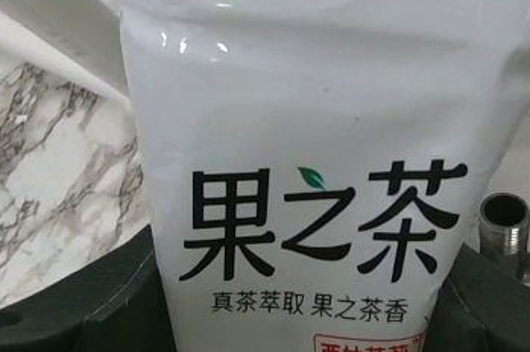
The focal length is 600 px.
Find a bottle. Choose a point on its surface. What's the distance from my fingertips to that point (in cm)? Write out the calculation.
Where the fingertips would meet: pixel (304, 208), depth ≈ 14.9 cm
Bottle: pixel (345, 20), depth ≈ 7.3 cm
Forward = object depth - fingertip depth = 7.3 - 14.9 = -7.6 cm
Right of the fingertips ≈ 0.8 cm
Down from the fingertips ≈ -3.3 cm
Total distance = sqrt(forward^2 + right^2 + down^2) = sqrt((-7.6)^2 + 0.8^2 + (-3.3)^2) = 8.3 cm
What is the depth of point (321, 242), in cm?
8.4
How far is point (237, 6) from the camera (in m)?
0.072
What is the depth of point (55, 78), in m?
0.370
